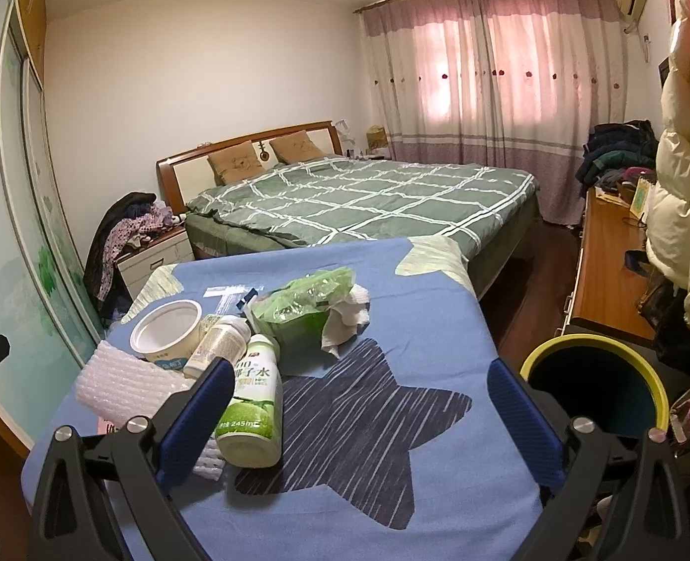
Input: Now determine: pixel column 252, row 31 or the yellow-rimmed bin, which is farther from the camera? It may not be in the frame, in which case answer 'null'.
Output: Pixel column 252, row 31
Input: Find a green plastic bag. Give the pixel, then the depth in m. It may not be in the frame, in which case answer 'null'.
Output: column 308, row 298, 0.37 meters
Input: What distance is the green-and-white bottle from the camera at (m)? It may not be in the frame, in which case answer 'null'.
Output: 0.25 meters
